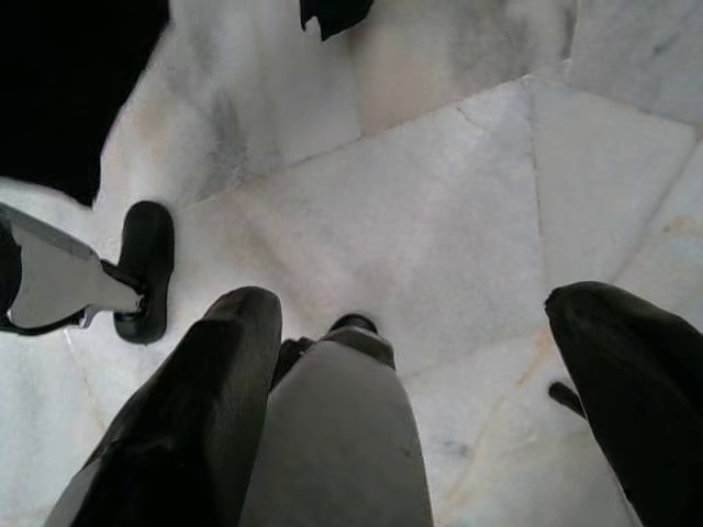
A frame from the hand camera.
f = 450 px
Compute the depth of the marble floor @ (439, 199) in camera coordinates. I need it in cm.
approx. 58.2 centimeters
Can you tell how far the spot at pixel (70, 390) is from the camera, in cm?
approx. 61.0 centimeters
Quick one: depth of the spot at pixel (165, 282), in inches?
approx. 23.2 inches
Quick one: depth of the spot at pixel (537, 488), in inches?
approx. 23.5 inches
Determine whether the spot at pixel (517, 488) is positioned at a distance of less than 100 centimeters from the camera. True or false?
true
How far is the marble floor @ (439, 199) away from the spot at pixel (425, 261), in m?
approx. 0.085 meters
